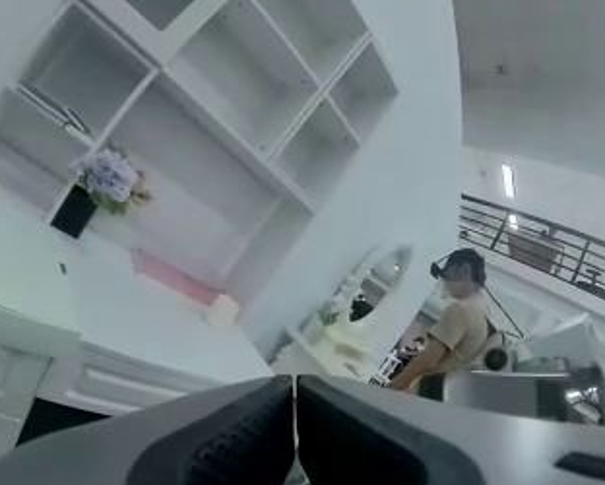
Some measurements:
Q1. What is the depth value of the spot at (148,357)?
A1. roughly 496 mm

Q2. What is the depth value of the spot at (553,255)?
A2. roughly 3548 mm

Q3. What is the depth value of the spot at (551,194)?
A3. roughly 3722 mm

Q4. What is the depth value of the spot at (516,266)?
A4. roughly 3702 mm

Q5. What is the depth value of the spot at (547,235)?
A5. roughly 3665 mm

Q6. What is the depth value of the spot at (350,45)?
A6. roughly 913 mm

